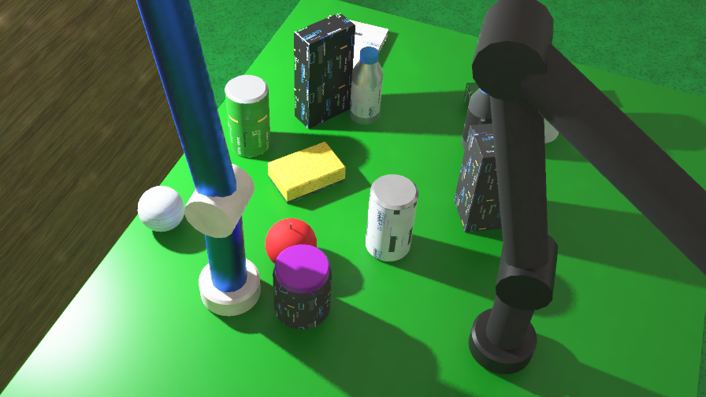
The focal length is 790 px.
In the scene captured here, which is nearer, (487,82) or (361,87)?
(487,82)

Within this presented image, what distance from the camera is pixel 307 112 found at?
130.4 centimetres

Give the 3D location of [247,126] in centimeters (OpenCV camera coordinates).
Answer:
(-16.4, -11.1, 122.5)

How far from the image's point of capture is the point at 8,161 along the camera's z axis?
1.439m

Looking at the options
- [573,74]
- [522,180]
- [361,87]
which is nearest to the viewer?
[573,74]

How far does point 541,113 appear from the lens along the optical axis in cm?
70.5

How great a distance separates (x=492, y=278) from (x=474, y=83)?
1.280 ft

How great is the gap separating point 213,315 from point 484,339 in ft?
1.194

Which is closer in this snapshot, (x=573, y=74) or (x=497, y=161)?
(x=573, y=74)

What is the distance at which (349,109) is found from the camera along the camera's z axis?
136.7 centimetres

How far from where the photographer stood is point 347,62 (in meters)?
1.283

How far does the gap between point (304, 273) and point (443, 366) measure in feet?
0.726

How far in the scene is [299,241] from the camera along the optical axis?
109.1cm

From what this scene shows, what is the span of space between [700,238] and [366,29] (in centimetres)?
95.0

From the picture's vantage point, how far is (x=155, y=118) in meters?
1.922

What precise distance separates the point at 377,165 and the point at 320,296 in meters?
0.327

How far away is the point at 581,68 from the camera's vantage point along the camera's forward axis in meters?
1.476

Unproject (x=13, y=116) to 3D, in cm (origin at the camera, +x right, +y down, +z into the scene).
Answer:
(-60.5, -14.6, 141.6)

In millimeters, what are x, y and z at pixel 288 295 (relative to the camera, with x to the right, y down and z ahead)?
(-82, 124, 1010)

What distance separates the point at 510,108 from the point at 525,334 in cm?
40.7

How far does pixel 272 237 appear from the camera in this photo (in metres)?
1.098

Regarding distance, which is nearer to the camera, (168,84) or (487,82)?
(487,82)

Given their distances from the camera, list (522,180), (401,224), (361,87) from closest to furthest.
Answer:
(522,180) < (401,224) < (361,87)
